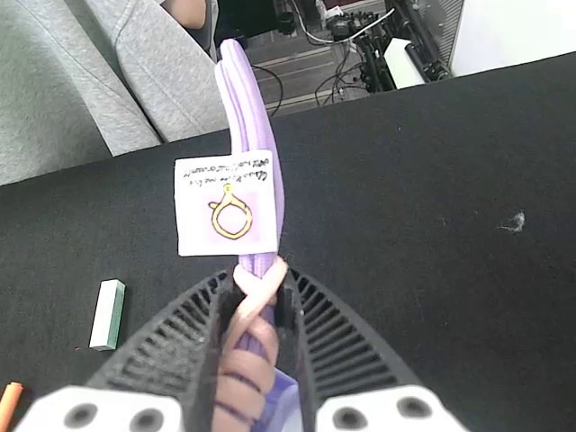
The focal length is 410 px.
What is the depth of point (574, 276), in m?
0.305
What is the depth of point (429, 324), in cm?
31.3
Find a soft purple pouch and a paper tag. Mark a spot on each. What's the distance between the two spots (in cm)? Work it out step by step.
Soft purple pouch: pixel (250, 130), depth ≈ 13.5 cm
Paper tag: pixel (222, 193), depth ≈ 12.3 cm
Difference across the image ≈ 2.2 cm
Depth difference = 13.5 - 12.3 = 1.2 cm
Total distance = √(difference across the image² + depth difference²) = √(2.2² + 1.2²) = 2.5 cm
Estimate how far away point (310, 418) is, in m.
0.081
